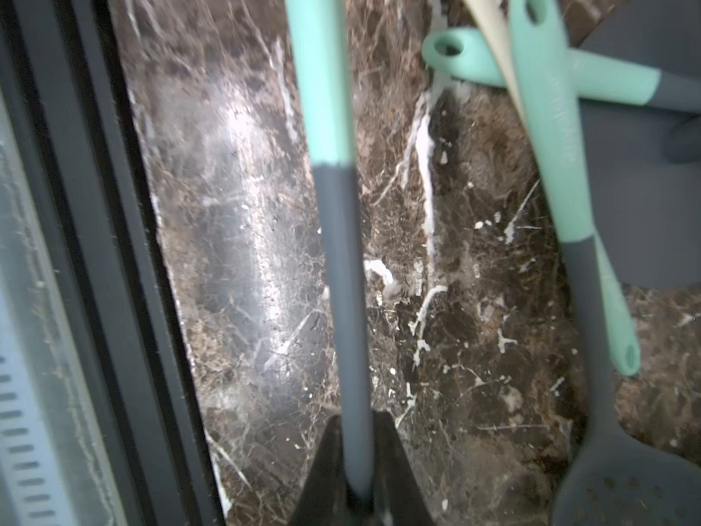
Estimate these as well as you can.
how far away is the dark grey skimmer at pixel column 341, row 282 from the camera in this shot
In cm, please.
5.9 cm
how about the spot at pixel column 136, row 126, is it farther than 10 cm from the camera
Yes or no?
yes
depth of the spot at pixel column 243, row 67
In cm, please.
15.3 cm
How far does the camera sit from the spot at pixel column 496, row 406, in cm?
17.3 cm
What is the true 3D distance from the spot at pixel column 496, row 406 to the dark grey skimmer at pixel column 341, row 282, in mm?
164 mm
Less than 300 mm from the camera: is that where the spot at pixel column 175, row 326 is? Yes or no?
yes
